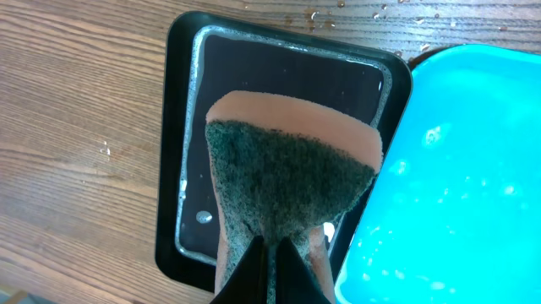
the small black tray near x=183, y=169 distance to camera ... 0.29 meters
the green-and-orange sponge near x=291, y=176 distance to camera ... 0.09 meters
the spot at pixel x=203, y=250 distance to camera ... 0.32 meters
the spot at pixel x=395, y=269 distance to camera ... 0.28 meters
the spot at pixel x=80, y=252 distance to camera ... 0.38 meters
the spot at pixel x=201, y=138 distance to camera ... 0.27 meters
